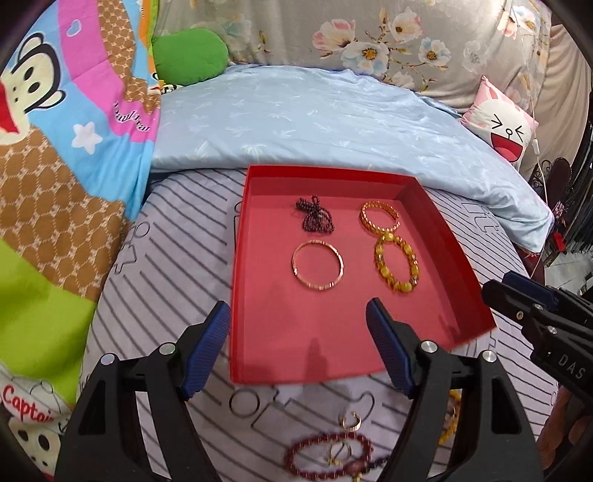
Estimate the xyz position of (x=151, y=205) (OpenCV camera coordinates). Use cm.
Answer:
(-20.4, -4.9, 27.1)

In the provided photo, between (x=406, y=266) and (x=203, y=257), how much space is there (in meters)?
0.231

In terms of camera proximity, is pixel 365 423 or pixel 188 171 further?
pixel 188 171

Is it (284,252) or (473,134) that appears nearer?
(284,252)

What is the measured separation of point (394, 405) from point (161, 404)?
190mm

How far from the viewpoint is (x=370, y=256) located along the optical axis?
0.829 feet

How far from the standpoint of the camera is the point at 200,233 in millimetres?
252

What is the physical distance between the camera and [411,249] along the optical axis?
0.839 feet

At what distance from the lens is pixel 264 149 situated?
314mm

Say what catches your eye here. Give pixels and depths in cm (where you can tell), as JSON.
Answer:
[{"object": "thin silver hoop", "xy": [351, 429]}, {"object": "thin gold bangle", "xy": [319, 288]}, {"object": "red bead bracelet", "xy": [297, 451]}, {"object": "pink rabbit pillow", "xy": [500, 122]}, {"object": "light blue quilt", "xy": [315, 119], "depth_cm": 41.9}, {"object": "cartoon-print blanket", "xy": [56, 185]}]

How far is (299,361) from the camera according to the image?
0.567 ft

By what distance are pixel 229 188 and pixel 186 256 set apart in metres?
0.124

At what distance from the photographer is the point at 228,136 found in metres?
0.332

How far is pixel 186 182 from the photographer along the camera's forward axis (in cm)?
31.0

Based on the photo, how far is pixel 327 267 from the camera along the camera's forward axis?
0.780ft

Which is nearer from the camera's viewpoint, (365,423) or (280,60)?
(365,423)

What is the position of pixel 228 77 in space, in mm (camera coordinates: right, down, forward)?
(-252, -599, 652)

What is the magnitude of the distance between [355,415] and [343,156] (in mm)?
330
